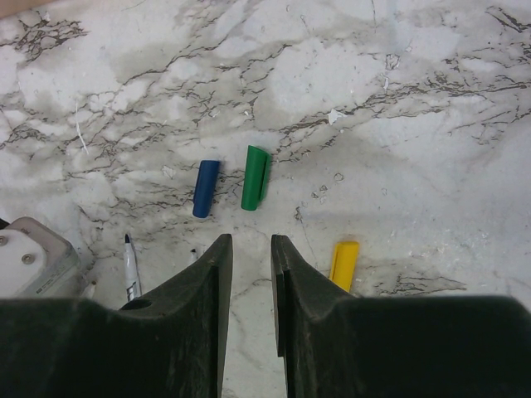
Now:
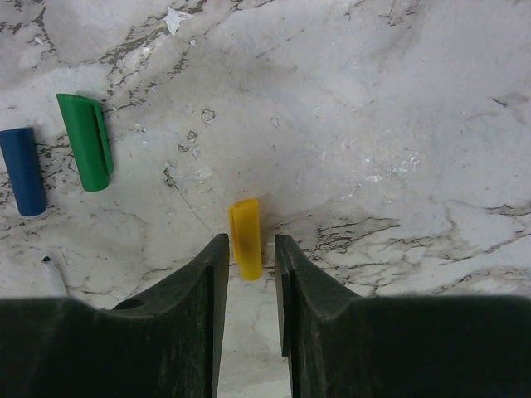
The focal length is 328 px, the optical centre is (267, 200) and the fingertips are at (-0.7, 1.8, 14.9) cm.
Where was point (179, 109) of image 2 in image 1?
[320, 169]
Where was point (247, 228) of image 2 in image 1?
[343, 262]
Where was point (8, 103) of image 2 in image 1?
[212, 144]
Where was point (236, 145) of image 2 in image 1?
[353, 201]
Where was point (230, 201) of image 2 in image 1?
[336, 240]
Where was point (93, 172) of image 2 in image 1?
[251, 197]
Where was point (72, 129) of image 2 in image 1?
[250, 168]
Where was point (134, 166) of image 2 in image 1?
[277, 200]
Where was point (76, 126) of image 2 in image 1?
[253, 166]
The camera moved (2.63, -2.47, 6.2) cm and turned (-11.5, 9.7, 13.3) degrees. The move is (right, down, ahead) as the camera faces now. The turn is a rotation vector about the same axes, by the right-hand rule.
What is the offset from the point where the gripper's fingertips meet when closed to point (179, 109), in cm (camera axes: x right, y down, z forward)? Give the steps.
In image 1: (320, 169)
Lens distortion: small
Without the rotation = (320, 169) rotated by (11.5, -9.7, -13.3) degrees = (249, 96)
Parallax in x = 249 - 179 = 70 px
Pixels from centre = 249 - 267 = -18 px
Depth = (focal length * move right - pixels from centre * move ahead) / parallax = (328 * 2.63 - (-18) * 6.2) / 70 = (862.64 - (-111.6)) / 70 = 974.24 / 70 = 13.9 cm
Right of the camera = (x - centre x) * depth / focal length = (179 - 267) * 13.9 / 328 = -3.7 cm
Down from the camera = (y - centre y) * depth / focal length = (109 - 200) * 13.9 / 328 = -3.9 cm
Offset = (right, down, depth) - fingertips = (-3.7, -3.9, 13.9) - (-0.7, 1.8, 14.9) = (-3.0, -5.7, -1.0) cm
Would the fingertips close on that exact spot? no
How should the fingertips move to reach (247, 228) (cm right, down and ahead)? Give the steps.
In image 1: (343, 262)
Lens distortion: small
Without the rotation = (343, 262) rotated by (11.5, -9.7, -13.3) degrees = (290, 183)
Parallax in y = 183 - 228 = -45 px
Pixels from centre = 183 - 200 = -17 px
Depth = (focal length * move down - pixels from centre * move ahead) / parallax = (328 * (-2.47) - (-17) * 6.2) / (-45) = (-810.16 - (-105.4)) / (-45) = -704.76 / (-45) = 15.7 cm
Right of the camera = (x - centre x) * depth / focal length = (247 - 267) * 15.7 / 328 = -1.0 cm
Down from the camera = (y - centre y) * depth / focal length = (228 - 200) * 15.7 / 328 = 1.3 cm
Offset = (right, down, depth) - fingertips = (-1.0, 1.3, 15.7) - (-0.7, 1.8, 14.9) = (-0.3, -0.5, 0.8) cm
Would the fingertips close on that exact spot? maybe
